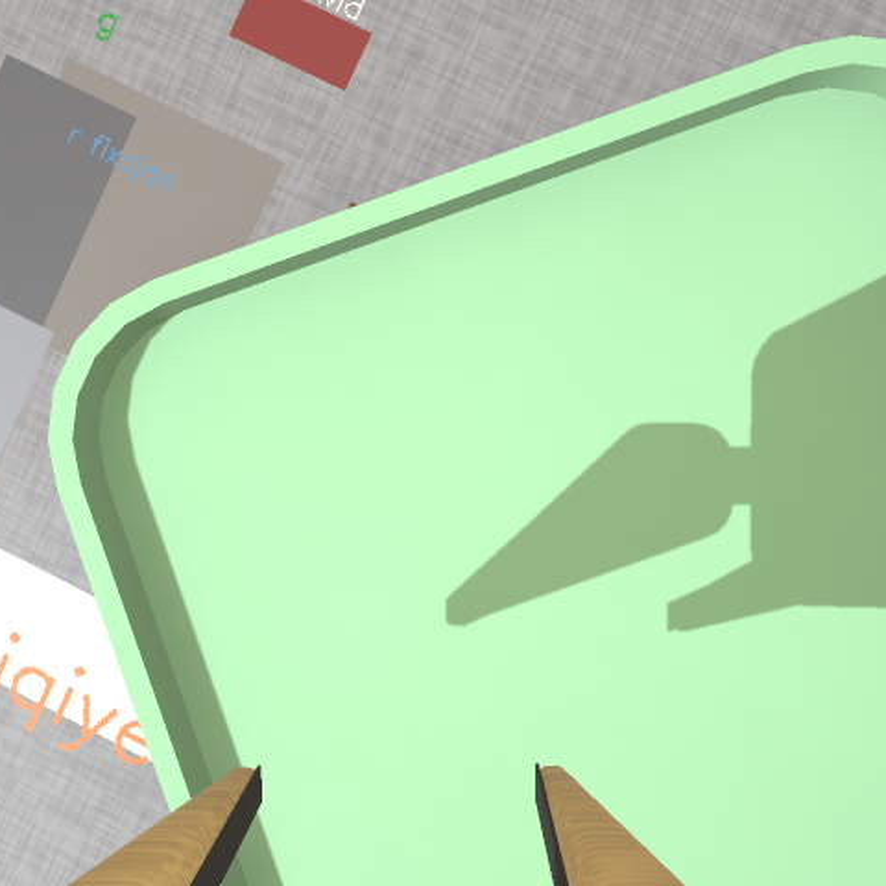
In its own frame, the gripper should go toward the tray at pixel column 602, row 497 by 44 mm right and 44 mm up.
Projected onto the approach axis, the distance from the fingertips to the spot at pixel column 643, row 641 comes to 41 mm.
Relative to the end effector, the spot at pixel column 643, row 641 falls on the right.
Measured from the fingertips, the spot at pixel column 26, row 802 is 114 mm away.
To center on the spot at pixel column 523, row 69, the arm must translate right.
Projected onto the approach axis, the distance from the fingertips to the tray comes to 41 mm.
